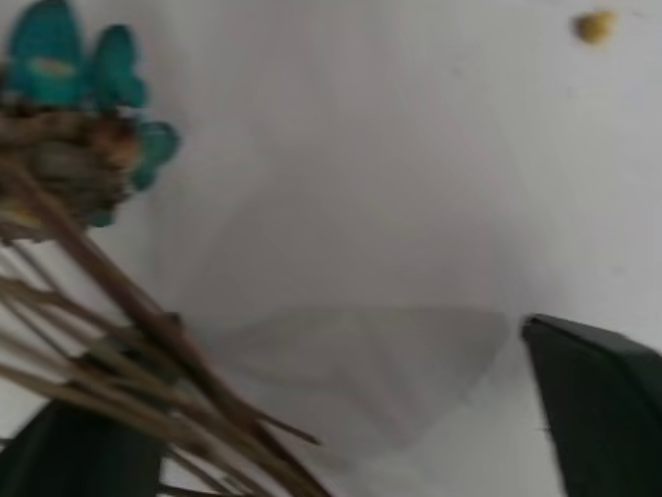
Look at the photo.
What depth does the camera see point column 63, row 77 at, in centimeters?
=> 8.9 centimeters
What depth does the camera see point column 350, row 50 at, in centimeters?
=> 10.9 centimeters
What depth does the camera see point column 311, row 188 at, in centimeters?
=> 11.1 centimeters
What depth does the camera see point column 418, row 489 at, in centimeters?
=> 11.6 centimeters
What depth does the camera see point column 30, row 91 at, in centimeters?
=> 8.8 centimeters
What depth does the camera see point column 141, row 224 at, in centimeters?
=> 10.9 centimeters
